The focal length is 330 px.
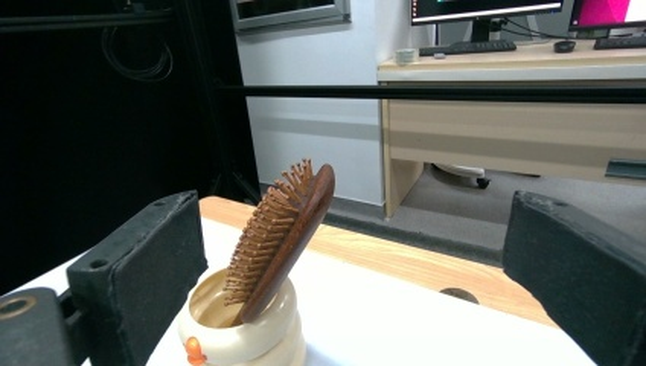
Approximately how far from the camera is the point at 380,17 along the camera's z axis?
130.6 centimetres

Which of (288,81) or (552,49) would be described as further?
(288,81)

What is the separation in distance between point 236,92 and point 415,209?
1.03 m

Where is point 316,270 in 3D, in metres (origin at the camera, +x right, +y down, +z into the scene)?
(-0.008, 0.120, 0.450)

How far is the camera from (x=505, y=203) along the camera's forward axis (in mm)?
1658

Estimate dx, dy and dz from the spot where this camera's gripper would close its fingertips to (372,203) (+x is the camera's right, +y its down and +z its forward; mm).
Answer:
(242, 98, 1542)

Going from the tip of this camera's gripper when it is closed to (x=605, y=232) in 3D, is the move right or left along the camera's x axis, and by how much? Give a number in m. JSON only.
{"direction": "right", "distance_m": 0.051}

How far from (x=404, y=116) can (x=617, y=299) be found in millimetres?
1403

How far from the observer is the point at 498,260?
1.31 meters

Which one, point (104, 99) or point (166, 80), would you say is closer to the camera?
point (104, 99)

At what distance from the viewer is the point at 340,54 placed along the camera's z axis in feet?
4.57

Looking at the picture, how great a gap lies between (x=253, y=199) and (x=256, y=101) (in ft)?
1.69

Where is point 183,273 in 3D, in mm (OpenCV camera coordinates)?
(-36, 24, 85)

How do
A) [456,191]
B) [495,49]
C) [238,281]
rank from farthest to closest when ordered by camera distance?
1. [456,191]
2. [495,49]
3. [238,281]

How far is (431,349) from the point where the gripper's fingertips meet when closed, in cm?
28.3

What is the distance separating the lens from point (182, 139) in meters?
1.56

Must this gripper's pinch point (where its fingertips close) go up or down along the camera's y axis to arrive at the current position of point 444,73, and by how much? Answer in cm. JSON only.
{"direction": "up", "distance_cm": 39.9}

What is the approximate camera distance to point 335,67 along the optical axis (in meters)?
1.43

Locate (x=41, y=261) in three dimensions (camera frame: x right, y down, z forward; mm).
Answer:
(-1020, 288, 1196)

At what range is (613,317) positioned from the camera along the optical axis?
64 mm

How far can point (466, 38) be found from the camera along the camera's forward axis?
5.915 ft

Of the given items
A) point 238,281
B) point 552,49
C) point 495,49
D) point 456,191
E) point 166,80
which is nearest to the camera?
point 238,281

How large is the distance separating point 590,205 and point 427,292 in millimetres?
1658

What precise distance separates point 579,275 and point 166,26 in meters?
1.65

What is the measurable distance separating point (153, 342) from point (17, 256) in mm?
1483

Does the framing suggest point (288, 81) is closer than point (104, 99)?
No

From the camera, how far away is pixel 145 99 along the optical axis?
1.41 meters
